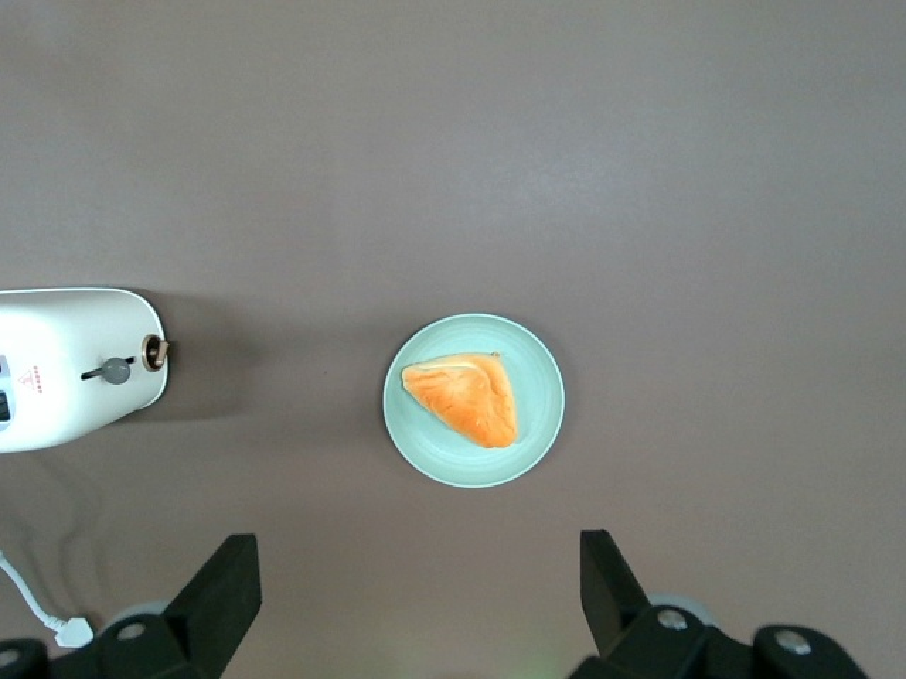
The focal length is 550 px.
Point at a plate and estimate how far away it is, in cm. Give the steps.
Position in the image: (538, 368)
Edge pixels: (382, 400), (564, 400)
Apparent span = 564 - 382 = 182 px
Actual span ~ 20.0 cm
Depth = focal length * actual span / apparent span = 550 * 20.0 / 182 = 60.4 cm
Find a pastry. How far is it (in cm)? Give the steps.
Position in the image: (466, 398)
Edge pixels: (418, 401), (514, 401)
Apparent span = 514 - 418 = 96 px
Actual span ~ 10.4 cm
Depth = focal length * actual span / apparent span = 550 * 10.4 / 96 = 59.6 cm
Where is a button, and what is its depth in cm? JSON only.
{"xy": [115, 371], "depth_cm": 48.6}
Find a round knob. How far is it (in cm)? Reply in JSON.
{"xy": [153, 352], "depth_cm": 56.8}
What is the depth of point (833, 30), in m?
0.559
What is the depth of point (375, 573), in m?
0.658
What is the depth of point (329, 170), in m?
0.578
